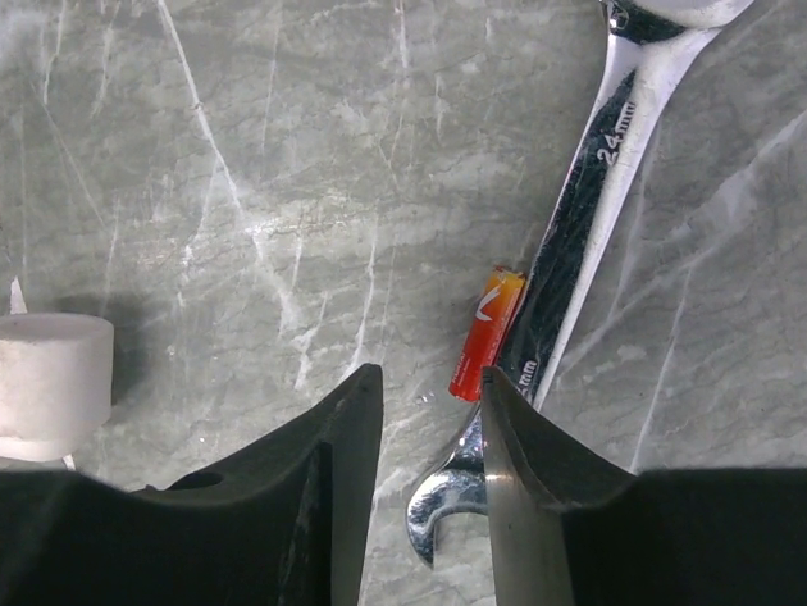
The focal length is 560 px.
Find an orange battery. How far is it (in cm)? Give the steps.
Location: (497, 304)
Edges: (459, 398), (511, 271)
Size in pixels = √((511 - 459)² + (398 - 271)²) = 137 px
Actual size ≈ 4.3 cm
Depth = focal length × actual size / size in pixels = 560 × 4.3 / 137 = 17.6 cm
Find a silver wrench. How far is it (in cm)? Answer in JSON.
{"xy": [656, 41], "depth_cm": 14.9}
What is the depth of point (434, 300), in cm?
17.7
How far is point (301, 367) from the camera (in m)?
0.18
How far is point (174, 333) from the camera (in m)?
0.18
